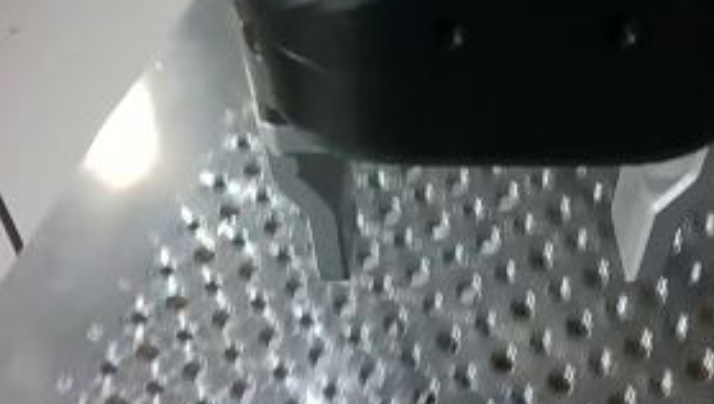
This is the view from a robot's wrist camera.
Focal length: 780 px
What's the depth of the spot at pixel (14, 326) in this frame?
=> 30 centimeters
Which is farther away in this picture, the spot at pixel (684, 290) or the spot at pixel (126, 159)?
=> the spot at pixel (126, 159)
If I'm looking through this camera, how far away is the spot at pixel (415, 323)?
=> 27 centimeters
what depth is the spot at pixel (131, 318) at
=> 30 centimeters
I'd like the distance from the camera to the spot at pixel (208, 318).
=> 29 centimeters
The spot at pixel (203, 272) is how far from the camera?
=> 30 centimeters
